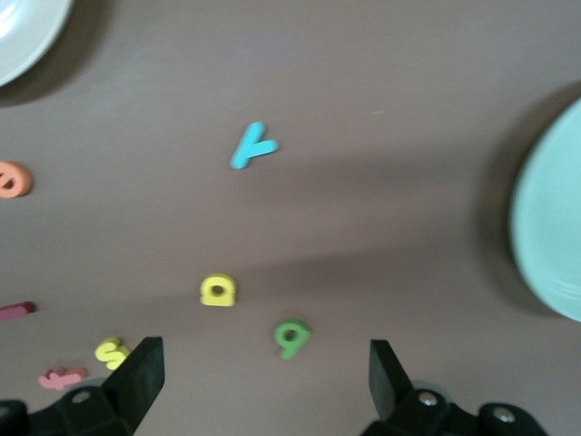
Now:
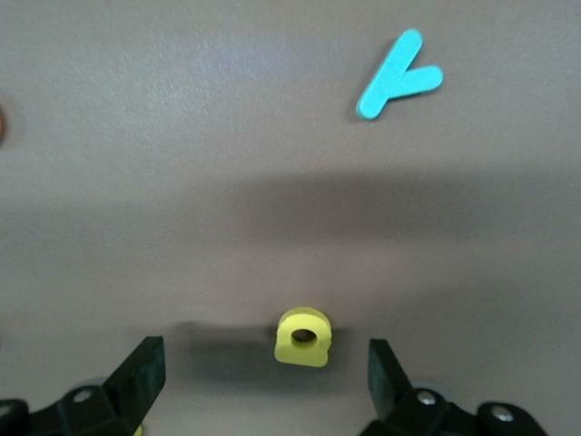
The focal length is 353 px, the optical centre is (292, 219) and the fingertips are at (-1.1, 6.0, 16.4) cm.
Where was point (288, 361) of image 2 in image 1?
[210, 304]
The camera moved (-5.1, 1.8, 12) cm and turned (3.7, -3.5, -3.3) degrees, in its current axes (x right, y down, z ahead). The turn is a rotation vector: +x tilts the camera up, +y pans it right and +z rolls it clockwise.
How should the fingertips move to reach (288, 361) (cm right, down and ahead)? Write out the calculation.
In image 1: (210, 304)
Lens distortion: small
Without the rotation = (210, 304) rotated by (-3.7, 3.5, 3.3) degrees = (226, 323)
Shift in x = 226 - 288 = -62 px
Pixels from centre = 226 - 292 = -66 px
Depth = (focal length * move right - pixels from centre * move ahead) / shift = (353 * (-5.1) - (-66) * 12) / (-62) = (-1800.3 - (-792)) / (-62) = -1008.3 / (-62) = 16.3 cm
Right of the camera = (x - centre x) * depth / focal length = (288 - 292) * 16.3 / 353 = -0.2 cm
Down from the camera = (y - centre y) * depth / focal length = (361 - 219) * 16.3 / 353 = 6.6 cm
From the fingertips = (right, down, depth) - fingertips = (-0.2, 6.6, 16.3) - (-1.1, 6.0, 16.4) = (0.9, 0.6, -0.1) cm
Between the fingers? yes
